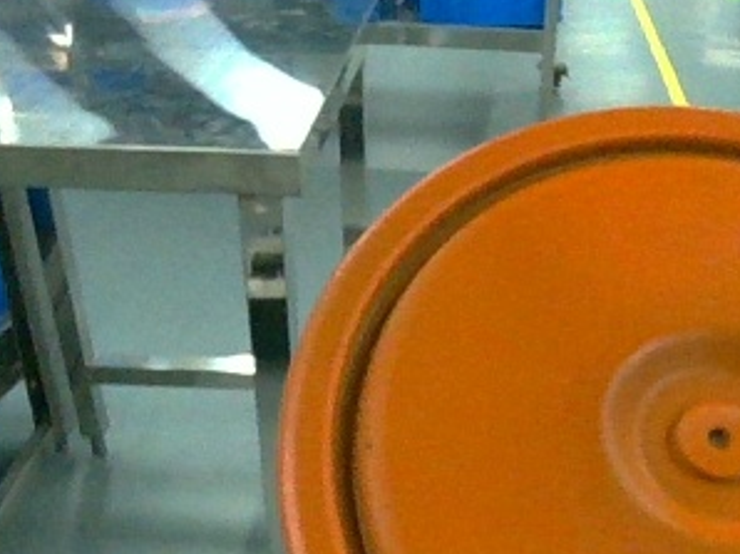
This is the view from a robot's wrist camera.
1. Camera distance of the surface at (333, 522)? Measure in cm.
Somewhere near 6.5 cm.
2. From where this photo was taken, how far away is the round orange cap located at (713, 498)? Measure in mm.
That's 63 mm.
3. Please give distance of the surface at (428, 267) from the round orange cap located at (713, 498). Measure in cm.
It's about 2.4 cm.
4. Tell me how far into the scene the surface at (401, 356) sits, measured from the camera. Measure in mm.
65 mm, roughly.
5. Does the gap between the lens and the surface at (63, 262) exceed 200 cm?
Nope
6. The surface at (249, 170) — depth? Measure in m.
The camera is 0.829 m from the surface at (249, 170).
